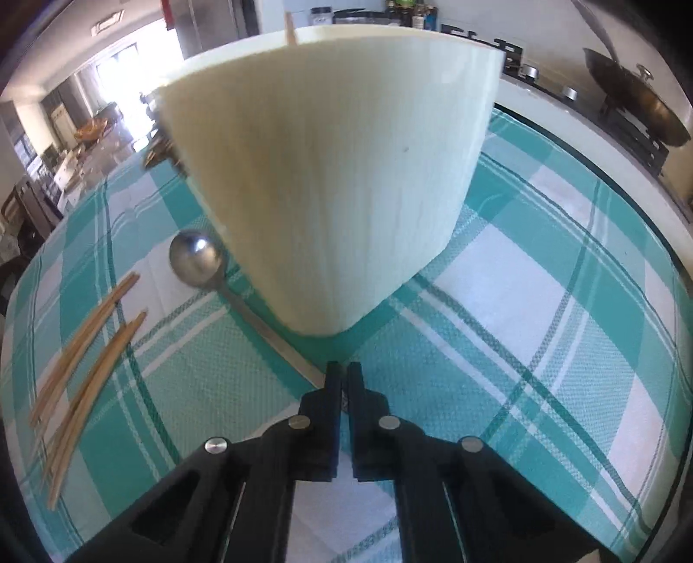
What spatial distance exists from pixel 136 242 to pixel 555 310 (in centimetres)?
34.9

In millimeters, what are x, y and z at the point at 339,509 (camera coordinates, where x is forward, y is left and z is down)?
(99, 1, 100)

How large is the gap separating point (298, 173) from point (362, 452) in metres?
0.08

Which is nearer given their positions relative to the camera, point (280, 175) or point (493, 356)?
point (280, 175)

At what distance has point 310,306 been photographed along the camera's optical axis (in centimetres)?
12.3

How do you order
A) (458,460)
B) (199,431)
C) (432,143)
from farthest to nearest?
(199,431), (432,143), (458,460)

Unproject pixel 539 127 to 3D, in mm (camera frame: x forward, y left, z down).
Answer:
(260, -305, -267)

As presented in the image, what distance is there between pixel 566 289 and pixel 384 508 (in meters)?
0.18

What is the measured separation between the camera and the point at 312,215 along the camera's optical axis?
0.08m

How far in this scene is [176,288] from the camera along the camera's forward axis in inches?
6.44

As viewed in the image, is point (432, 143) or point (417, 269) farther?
point (417, 269)

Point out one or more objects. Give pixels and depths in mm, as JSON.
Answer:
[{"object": "spoon", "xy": [197, 260], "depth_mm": 148}]

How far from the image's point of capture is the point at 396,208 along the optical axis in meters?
0.10

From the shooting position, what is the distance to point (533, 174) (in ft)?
0.68

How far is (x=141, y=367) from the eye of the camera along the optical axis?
13.6 cm

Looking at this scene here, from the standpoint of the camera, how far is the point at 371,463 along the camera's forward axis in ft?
0.22

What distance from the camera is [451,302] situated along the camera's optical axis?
146 millimetres
